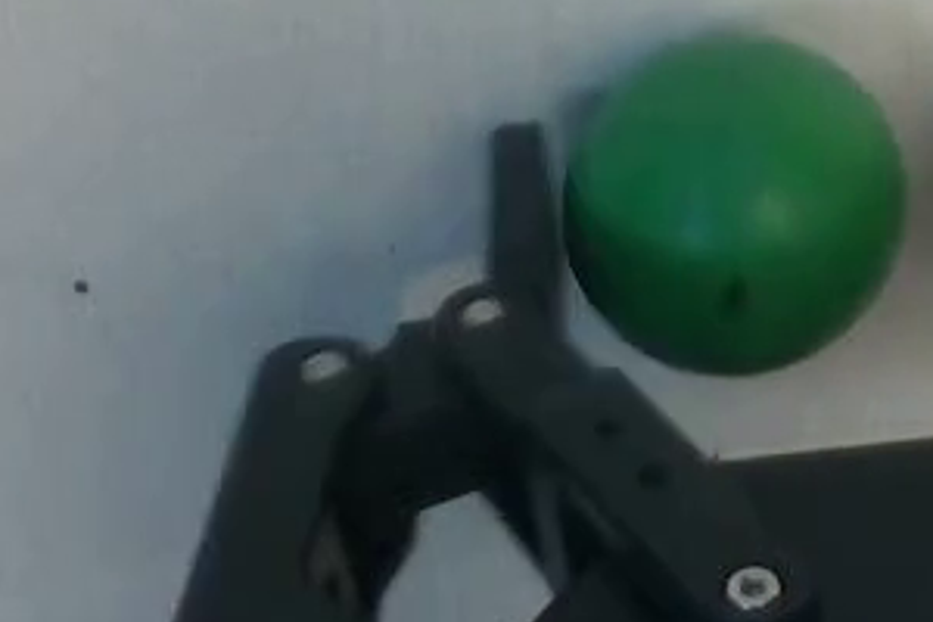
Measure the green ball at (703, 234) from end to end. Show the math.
True span ≈ 4.2 cm
Endpoints: (614, 324), (853, 85)
Span in pixels = sqrt((853 - 614)^2 + (324 - 85)^2) = 338 px
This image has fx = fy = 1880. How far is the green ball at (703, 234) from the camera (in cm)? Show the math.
Distance from the camera = focal length * true span / span in pixels = 1880 * 4.2 / 338 = 23.4 cm
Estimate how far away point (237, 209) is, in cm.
27.0
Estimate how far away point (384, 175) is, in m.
0.266
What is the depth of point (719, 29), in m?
0.250
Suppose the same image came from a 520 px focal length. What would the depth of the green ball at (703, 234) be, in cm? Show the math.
Distance from the camera = focal length * true span / span in pixels = 520 * 4.2 / 338 = 6.5 cm
